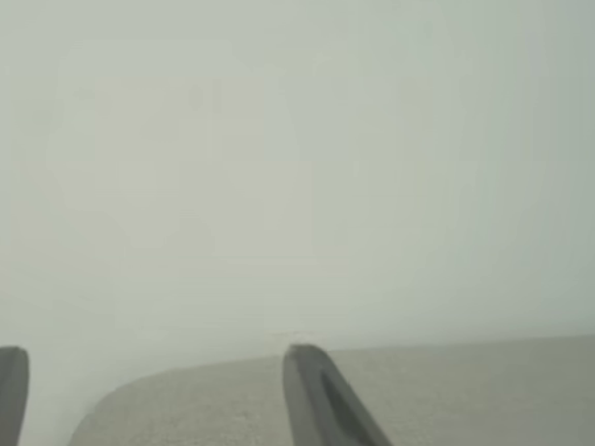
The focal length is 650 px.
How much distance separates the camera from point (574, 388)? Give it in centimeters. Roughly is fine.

47

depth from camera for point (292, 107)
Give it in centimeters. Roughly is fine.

50

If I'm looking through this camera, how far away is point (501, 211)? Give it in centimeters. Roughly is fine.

56

